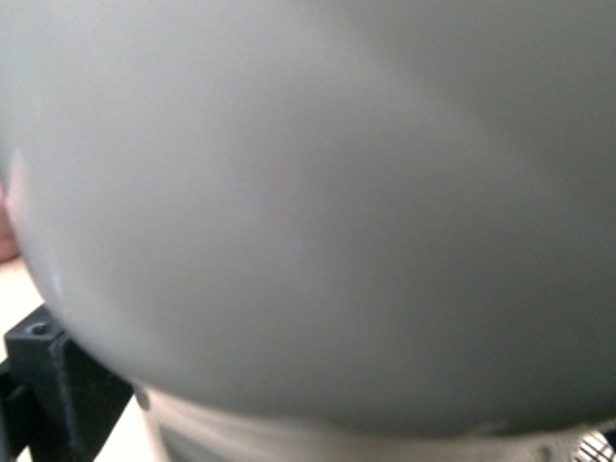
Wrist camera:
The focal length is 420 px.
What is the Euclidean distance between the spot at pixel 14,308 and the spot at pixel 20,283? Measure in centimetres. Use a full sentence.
The 3D distance between the spot at pixel 14,308 and the spot at pixel 20,283 comes to 3.7 centimetres.
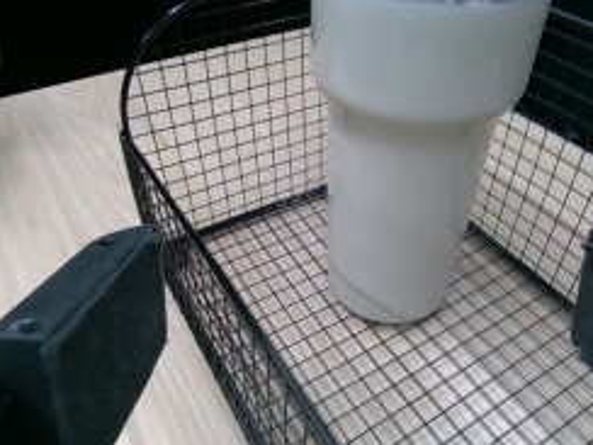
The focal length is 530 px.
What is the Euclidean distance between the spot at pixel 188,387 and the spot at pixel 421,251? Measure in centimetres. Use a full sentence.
The 3D distance between the spot at pixel 188,387 and the spot at pixel 421,251 comes to 14.6 centimetres.
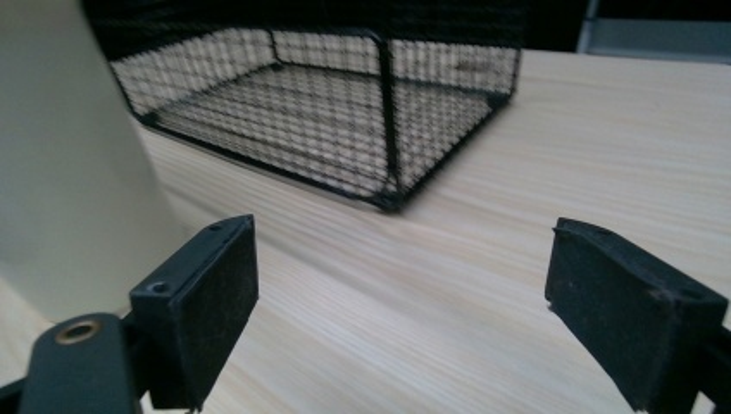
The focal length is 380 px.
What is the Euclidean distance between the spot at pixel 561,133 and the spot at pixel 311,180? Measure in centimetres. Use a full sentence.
The 3D distance between the spot at pixel 561,133 and the spot at pixel 311,180 comes to 19.8 centimetres.
